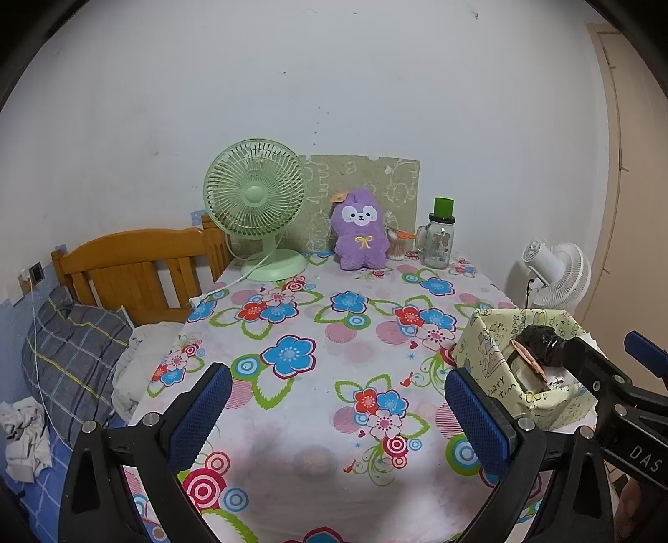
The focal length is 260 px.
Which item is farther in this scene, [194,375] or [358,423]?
[194,375]

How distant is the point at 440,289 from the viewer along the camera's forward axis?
0.554 metres

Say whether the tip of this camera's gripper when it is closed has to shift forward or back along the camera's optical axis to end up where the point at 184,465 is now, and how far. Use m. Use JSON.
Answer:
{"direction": "back", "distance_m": 0.071}

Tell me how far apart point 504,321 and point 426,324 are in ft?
0.518

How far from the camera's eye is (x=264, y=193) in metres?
0.456

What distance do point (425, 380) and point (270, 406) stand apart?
0.209 meters

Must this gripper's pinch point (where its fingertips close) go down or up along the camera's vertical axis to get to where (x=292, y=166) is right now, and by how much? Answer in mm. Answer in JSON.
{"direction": "up", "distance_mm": 282}

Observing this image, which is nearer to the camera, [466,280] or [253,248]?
[466,280]

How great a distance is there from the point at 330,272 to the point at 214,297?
281mm

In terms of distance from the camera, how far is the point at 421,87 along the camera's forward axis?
534mm

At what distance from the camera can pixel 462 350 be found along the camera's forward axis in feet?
1.030

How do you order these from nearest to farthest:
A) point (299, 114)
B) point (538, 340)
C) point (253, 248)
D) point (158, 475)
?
point (158, 475) → point (538, 340) → point (299, 114) → point (253, 248)

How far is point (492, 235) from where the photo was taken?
765 millimetres

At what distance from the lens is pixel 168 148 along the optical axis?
0.557m

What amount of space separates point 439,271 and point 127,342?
0.998 metres

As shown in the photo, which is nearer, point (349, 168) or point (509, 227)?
point (349, 168)

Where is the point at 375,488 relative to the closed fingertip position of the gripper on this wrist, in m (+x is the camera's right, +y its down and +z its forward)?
(0.039, 0.159, 0.068)

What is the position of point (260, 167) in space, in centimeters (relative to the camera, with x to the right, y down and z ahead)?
(-14.6, -23.9, 43.8)

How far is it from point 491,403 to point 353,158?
696 millimetres

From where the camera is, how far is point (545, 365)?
237 mm

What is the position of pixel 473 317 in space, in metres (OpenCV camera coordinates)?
(0.174, 0.033, 0.293)

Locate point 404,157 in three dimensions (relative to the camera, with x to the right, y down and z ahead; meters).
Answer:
(0.193, -0.381, 0.642)

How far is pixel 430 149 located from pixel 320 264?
46.8 centimetres

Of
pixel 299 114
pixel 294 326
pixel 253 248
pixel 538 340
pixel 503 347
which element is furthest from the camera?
pixel 253 248

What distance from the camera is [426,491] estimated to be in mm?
188

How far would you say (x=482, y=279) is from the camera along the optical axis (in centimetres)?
60.0

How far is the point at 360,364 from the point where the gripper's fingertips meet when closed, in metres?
0.241
